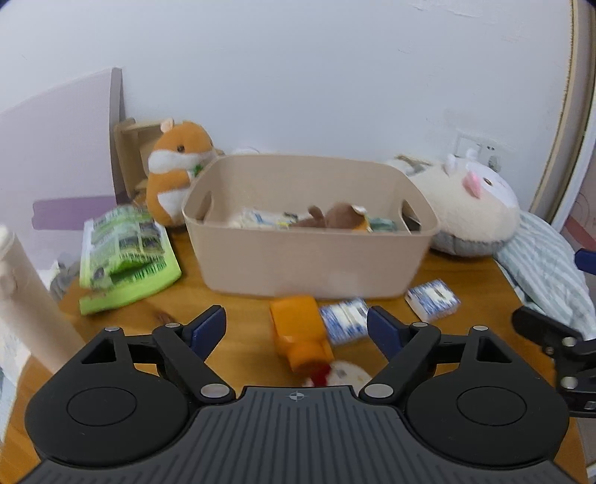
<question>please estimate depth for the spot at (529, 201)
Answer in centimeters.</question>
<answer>67.0 cm</answer>
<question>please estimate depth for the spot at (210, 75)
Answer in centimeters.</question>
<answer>48.6 cm</answer>
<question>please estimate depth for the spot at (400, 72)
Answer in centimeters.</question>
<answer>48.3 cm</answer>
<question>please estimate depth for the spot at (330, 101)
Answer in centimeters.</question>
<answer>53.1 cm</answer>
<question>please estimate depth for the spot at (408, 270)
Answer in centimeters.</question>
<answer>31.5 cm</answer>
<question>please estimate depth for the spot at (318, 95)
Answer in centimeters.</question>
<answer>52.3 cm</answer>
